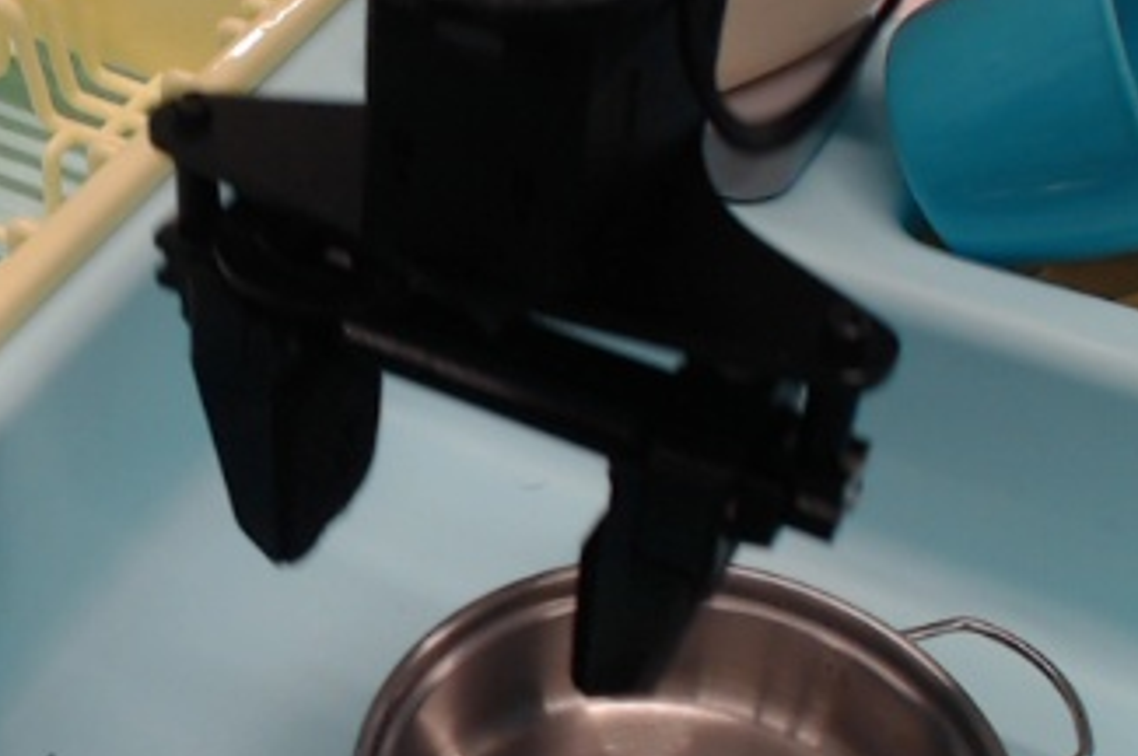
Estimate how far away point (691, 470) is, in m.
0.257
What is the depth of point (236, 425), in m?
0.297
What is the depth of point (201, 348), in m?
0.291
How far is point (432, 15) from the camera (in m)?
0.228
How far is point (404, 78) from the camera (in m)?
0.247
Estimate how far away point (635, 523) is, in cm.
26.7
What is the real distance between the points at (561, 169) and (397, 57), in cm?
2.3
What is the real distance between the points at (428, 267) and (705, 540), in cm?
4.8
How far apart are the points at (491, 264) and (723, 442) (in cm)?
3.5
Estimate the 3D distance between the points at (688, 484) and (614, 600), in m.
0.026
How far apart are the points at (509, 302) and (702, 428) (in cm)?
2.8
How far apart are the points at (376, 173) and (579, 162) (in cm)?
2.7
